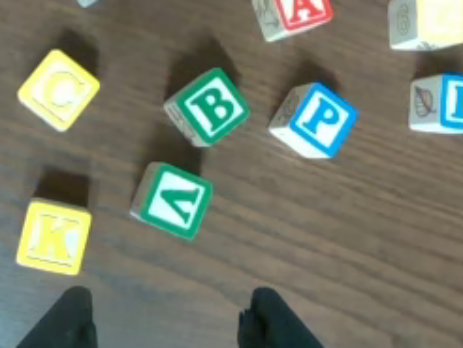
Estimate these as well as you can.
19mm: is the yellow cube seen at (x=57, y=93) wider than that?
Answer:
yes
